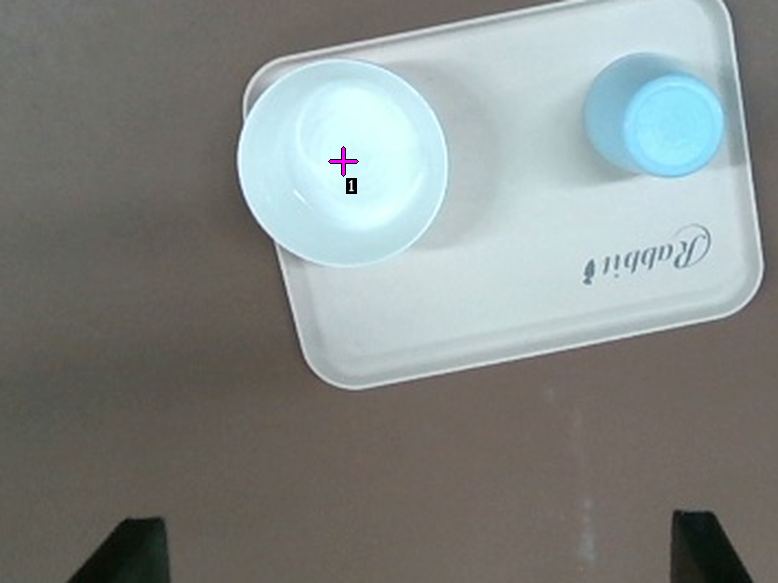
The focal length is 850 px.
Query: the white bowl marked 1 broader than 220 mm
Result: No
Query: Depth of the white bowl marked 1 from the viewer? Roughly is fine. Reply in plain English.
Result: 521 mm or so.
